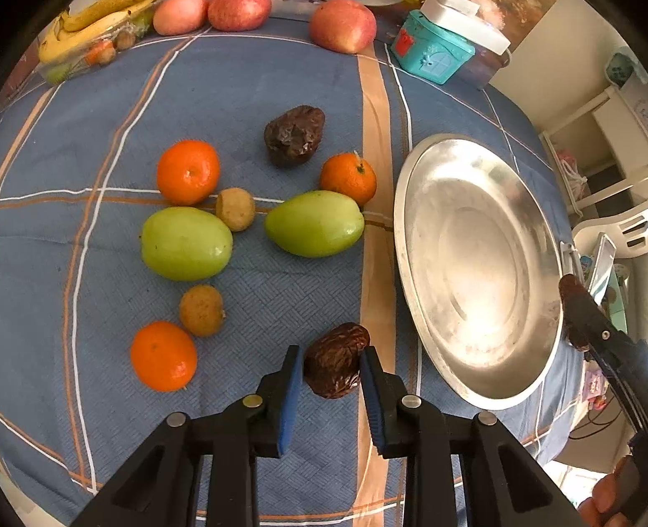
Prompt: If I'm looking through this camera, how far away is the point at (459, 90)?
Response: ~27 centimeters.

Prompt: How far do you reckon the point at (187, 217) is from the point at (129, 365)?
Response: ~9 centimeters.

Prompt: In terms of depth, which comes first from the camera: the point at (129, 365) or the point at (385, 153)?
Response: The point at (129, 365).

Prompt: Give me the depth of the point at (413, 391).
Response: ~15 centimeters.

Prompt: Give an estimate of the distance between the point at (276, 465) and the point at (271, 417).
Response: ~9 centimeters.

